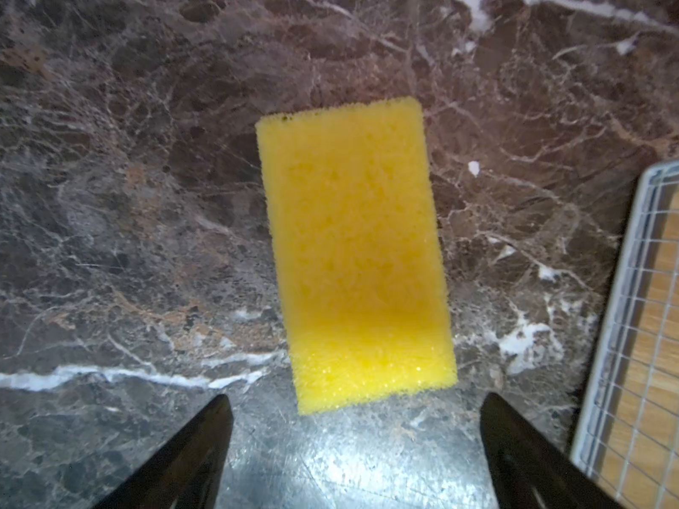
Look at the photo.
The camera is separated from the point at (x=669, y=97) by 13.3 centimeters.
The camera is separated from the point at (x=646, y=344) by 12.6 centimeters.
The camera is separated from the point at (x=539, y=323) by 13.8 centimeters.
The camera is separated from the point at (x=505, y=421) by 7.9 centimeters.
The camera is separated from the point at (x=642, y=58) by 13.2 centimeters.
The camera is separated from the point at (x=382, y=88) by 13.2 centimeters.
